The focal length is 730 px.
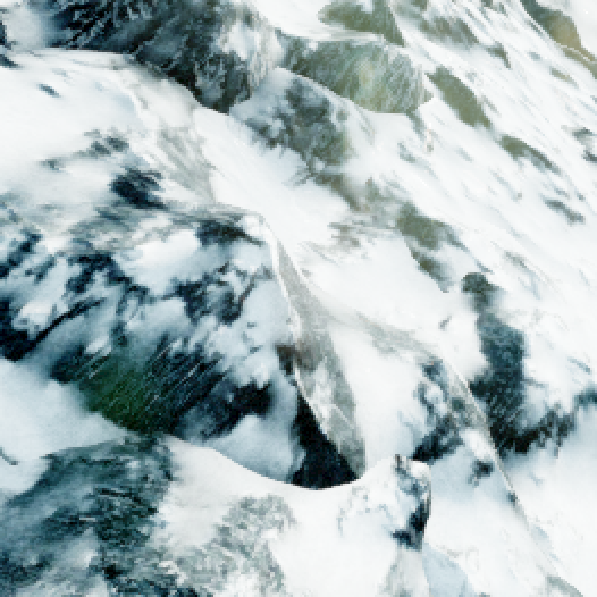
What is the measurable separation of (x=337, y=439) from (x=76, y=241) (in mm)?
600

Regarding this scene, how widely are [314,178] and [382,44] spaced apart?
0.70 metres

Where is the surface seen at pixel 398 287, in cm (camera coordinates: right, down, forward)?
(29, -4, 213)

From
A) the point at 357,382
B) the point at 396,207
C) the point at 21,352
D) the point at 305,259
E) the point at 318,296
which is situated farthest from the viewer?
the point at 396,207

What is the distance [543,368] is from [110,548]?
49.1 inches

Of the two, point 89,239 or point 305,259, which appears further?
point 305,259

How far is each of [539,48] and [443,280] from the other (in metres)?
4.08

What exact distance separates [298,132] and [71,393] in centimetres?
125

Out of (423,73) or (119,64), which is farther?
(423,73)

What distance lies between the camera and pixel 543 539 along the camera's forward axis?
66.5 inches

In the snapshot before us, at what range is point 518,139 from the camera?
315cm

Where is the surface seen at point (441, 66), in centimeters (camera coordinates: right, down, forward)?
(64, -104, 313)

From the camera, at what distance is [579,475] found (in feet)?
6.38

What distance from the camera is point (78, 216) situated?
1.52m

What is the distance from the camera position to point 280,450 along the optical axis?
141cm

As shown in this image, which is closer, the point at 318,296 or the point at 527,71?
the point at 318,296

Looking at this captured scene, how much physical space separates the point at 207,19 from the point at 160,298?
1212 millimetres

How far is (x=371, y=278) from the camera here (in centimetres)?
211

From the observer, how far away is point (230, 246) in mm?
1448

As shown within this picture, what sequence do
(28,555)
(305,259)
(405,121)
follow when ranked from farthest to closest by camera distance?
1. (405,121)
2. (305,259)
3. (28,555)

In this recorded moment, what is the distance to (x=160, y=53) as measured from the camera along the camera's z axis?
2171 millimetres

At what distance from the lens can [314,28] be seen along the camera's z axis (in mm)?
2762

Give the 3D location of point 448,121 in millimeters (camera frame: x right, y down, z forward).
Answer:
(627, -747, 2962)
